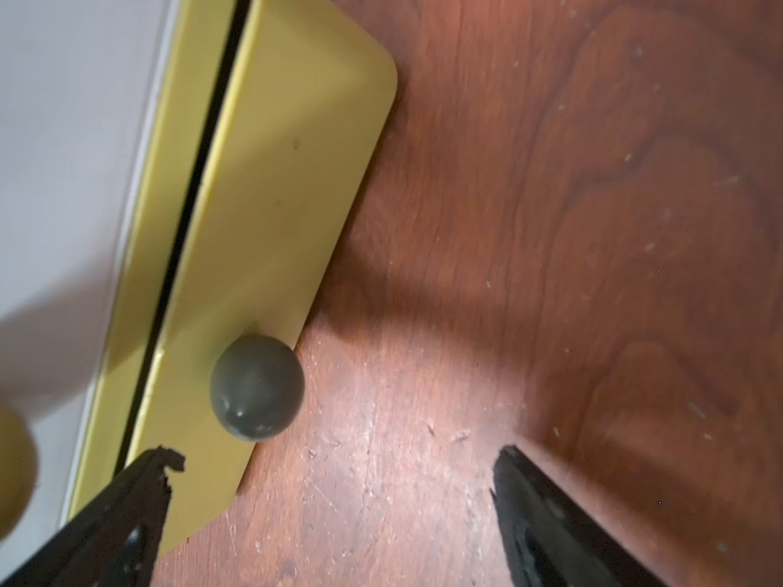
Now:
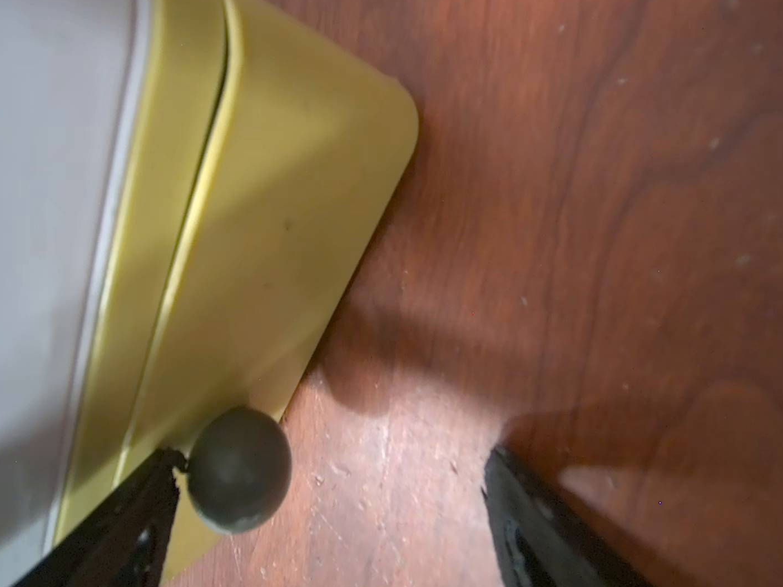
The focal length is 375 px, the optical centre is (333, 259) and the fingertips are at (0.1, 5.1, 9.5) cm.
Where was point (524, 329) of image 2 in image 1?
[488, 309]
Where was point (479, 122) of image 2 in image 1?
[452, 136]
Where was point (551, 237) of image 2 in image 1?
[509, 231]
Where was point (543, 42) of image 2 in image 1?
[502, 74]
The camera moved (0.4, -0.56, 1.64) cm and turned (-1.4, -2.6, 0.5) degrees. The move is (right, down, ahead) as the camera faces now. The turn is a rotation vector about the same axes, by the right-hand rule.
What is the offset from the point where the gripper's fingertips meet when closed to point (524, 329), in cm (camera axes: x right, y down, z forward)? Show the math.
Match in image 1: (488, 309)
Lens distortion: small
With the camera's turn undone = (488, 309) rotated by (1.4, 2.6, -0.5) degrees = (508, 299)
Parallax in y = 299 - 329 = -30 px
Pixels from centre = 299 - 259 = 40 px
Depth = (focal length × move down - pixels from centre × move ahead) / parallax = (375 × (-0.56) - 40 × 1.64) / (-30) = (-210 - 65.6) / (-30) = -275.6 / (-30) = 9.2 cm
Right of the camera = (x - centre x) × depth / focal length = (524 - 333) × 9.2 / 375 = 4.7 cm
Down from the camera = (y - centre y) × depth / focal length = (329 - 259) × 9.2 / 375 = 1.7 cm
Offset = (right, down, depth) - fingertips = (4.7, 1.7, 9.2) - (0.1, 5.1, 9.5) = (4.6, -3.4, -0.3) cm
Between the fingers? no
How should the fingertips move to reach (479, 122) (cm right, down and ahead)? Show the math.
Match in image 1: (452, 136)
Lens distortion: small
With the camera's turn undone = (452, 136) rotated by (1.4, 2.6, -0.5) degrees = (471, 123)
Parallax in x = 471 - 479 = -8 px, too small to triangulate
Depth ≈ 9.2 cm
Right of the camera ≈ 3.6 cm
Down from the camera ≈ -3.1 cm
Offset = (right, down, depth) - fingertips = (3.6, -3.1, 9.2) - (0.1, 5.1, 9.5) = (3.5, -8.2, -0.3) cm
Between the fingers? no
